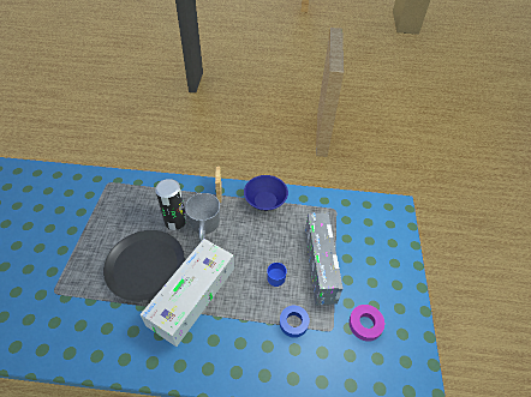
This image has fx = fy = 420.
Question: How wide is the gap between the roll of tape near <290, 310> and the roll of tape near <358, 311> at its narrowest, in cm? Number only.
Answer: 8.4

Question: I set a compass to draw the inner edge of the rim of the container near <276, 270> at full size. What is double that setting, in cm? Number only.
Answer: 4.0

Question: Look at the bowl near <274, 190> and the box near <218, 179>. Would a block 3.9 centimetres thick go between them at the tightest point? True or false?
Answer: True

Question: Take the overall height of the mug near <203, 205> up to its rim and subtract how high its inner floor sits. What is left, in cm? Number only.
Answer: 6.2

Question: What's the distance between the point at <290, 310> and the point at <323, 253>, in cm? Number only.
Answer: 13.5

